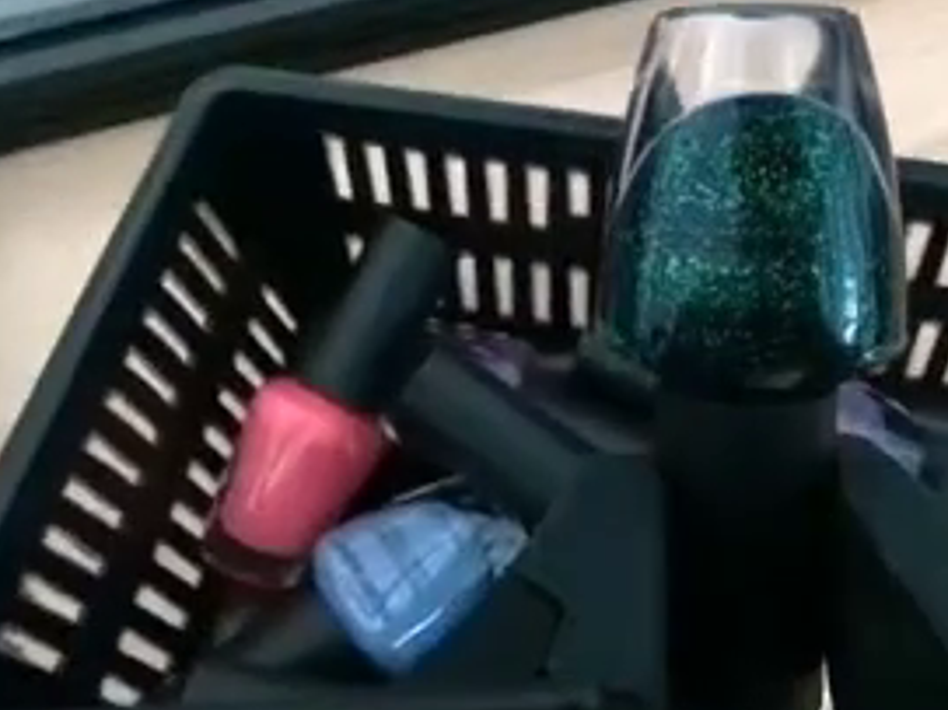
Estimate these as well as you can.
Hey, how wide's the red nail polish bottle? 18 millimetres
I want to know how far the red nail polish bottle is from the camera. 174 millimetres
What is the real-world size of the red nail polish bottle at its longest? 61 millimetres
